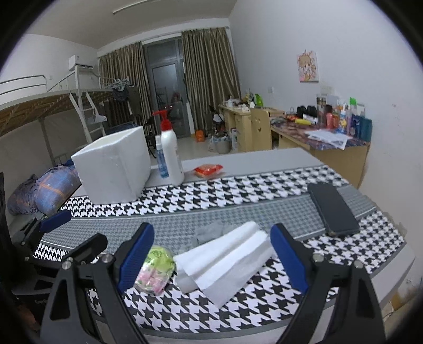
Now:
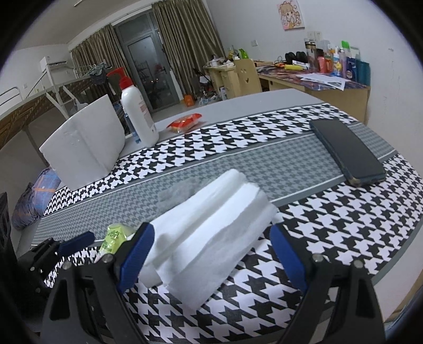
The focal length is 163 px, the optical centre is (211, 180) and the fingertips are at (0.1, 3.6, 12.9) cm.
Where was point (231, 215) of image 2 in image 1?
[250, 248]
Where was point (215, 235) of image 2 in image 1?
[239, 259]
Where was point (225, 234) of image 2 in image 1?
[245, 259]
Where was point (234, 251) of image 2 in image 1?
[249, 271]
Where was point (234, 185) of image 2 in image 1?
[252, 231]
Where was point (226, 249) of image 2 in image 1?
[244, 269]
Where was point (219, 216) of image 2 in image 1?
[242, 248]
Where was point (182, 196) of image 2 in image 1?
[215, 233]
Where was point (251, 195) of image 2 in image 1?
[262, 238]
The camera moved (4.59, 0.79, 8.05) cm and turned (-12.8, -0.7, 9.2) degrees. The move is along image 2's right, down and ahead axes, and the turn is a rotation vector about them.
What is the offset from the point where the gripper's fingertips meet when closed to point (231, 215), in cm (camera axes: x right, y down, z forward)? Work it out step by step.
Match in image 1: (250, 248)
Lens distortion: too large to triangulate
Estimated depth ≈ 12.1 cm
Right of the camera = (x - centre x) × depth / focal length = (231 - 211) × 12.1 / 163 = 1.5 cm
Down from the camera = (y - centre y) × depth / focal length = (215 - 180) × 12.1 / 163 = 2.6 cm
From the fingertips = (right, down, depth) - fingertips = (1.5, 2.6, 12.1) - (0.1, 3.6, 12.9) = (1.4, -1.0, -0.8) cm
Would closing now pinch that exact spot? maybe
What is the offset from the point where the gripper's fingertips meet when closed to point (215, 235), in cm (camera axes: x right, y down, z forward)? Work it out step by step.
Match in image 1: (239, 259)
Lens distortion: too large to triangulate
Estimated depth ≈ 11.2 cm
Right of the camera = (x - centre x) × depth / focal length = (215 - 211) × 11.2 / 163 = 0.3 cm
Down from the camera = (y - centre y) × depth / focal length = (235 - 180) × 11.2 / 163 = 3.8 cm
From the fingertips = (right, down, depth) - fingertips = (0.3, 3.8, 11.2) - (0.1, 3.6, 12.9) = (0.2, 0.2, -1.7) cm
Would closing now pinch that exact spot? yes
